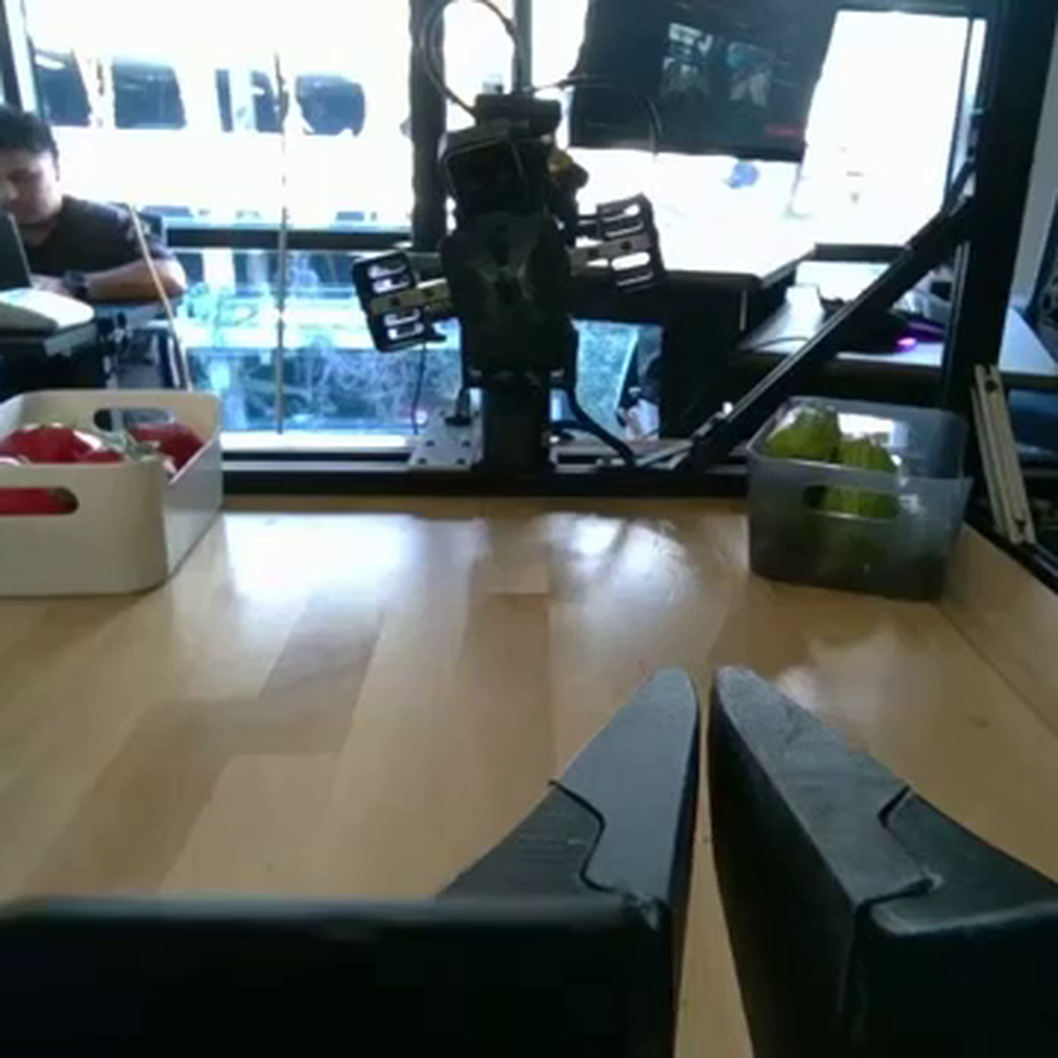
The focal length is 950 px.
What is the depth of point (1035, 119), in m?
0.70
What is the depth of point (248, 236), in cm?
334.8
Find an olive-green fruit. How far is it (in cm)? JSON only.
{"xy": [803, 439], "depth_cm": 65.7}
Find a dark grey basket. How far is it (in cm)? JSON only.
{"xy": [883, 556], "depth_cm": 59.7}
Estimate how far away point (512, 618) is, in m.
0.56
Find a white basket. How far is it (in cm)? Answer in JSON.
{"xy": [104, 548], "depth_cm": 55.6}
